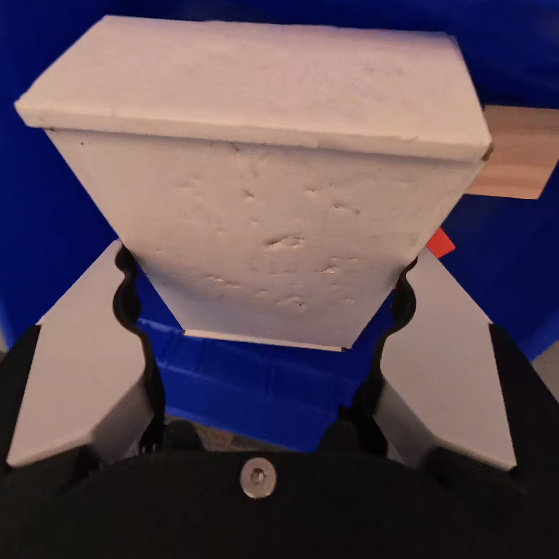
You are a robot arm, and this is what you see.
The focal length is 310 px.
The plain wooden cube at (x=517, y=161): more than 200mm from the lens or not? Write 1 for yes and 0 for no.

0

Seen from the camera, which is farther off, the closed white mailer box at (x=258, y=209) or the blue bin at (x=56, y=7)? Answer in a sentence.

That's the blue bin.

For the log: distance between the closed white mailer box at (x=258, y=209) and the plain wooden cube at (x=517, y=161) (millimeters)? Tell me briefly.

Looks like 130mm.

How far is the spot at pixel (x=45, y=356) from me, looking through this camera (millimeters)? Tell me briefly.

Looks like 75mm.

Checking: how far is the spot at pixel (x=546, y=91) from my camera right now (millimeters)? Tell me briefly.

Somewhere near 125mm.

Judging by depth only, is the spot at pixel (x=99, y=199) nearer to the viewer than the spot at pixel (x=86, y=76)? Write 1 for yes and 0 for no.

0

